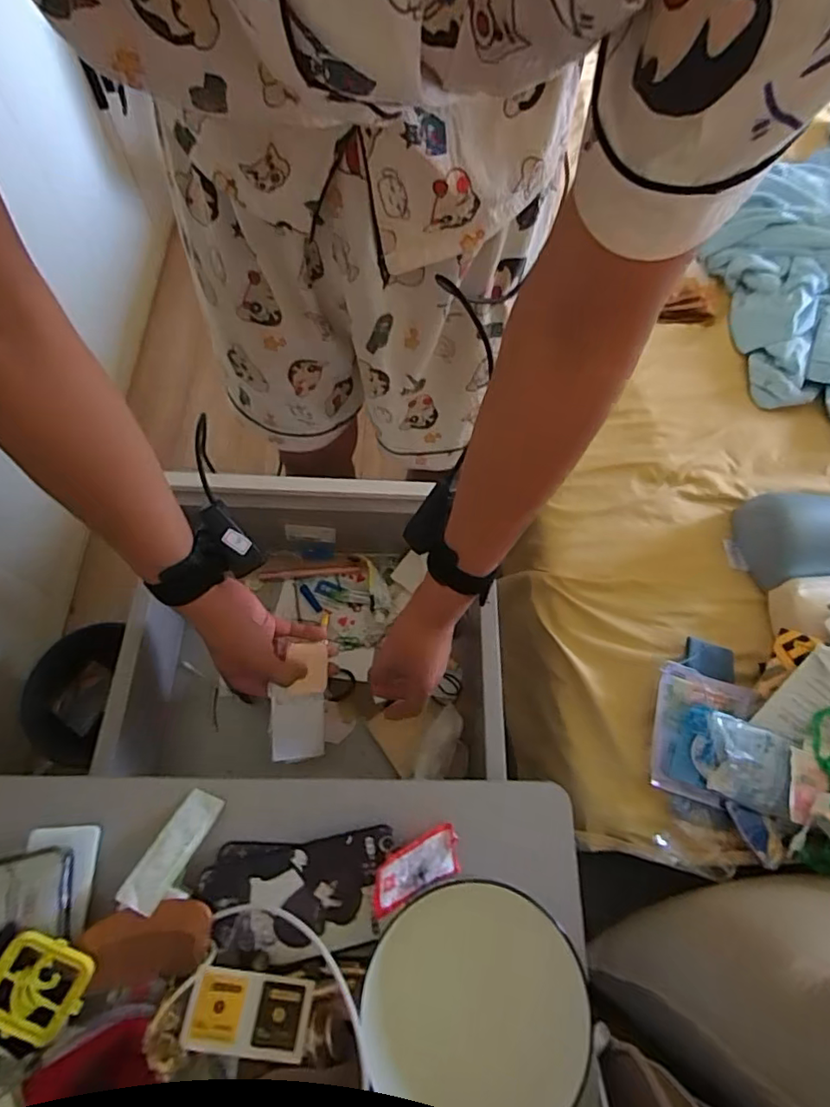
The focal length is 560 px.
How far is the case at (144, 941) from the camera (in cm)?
40.5
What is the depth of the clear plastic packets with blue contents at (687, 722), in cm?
64.6
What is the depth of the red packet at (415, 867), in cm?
43.7
